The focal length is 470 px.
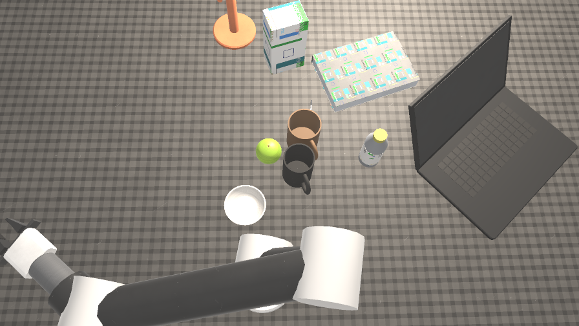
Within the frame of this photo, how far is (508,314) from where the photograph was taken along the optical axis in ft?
3.37

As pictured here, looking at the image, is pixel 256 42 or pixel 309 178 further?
pixel 256 42

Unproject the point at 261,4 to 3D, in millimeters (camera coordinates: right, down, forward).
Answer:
(-79, -448, 1314)

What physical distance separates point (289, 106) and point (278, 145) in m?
0.14

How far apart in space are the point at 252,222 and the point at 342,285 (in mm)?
401

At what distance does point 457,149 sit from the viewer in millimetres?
1155

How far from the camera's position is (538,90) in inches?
48.86

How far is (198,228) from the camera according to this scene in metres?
1.07

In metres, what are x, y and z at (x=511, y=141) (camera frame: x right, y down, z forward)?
(0.558, -0.053, 1.170)

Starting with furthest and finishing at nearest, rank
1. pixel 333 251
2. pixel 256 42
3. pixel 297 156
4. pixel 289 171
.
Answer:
pixel 256 42, pixel 297 156, pixel 289 171, pixel 333 251

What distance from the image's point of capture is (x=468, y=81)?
108.4 centimetres

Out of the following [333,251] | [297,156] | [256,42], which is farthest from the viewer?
[256,42]

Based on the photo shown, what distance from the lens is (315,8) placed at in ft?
4.31

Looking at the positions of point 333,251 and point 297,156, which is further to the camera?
point 297,156

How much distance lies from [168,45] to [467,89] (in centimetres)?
77.4

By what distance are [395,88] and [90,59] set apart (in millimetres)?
806

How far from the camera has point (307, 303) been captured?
29.64 inches

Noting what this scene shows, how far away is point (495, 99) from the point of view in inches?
47.76

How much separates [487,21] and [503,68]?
0.22m

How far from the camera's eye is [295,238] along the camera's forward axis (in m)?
1.07

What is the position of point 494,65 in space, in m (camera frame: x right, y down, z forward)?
(0.497, -0.236, 1.130)

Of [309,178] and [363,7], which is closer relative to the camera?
[309,178]

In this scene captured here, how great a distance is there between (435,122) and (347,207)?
28.4 cm
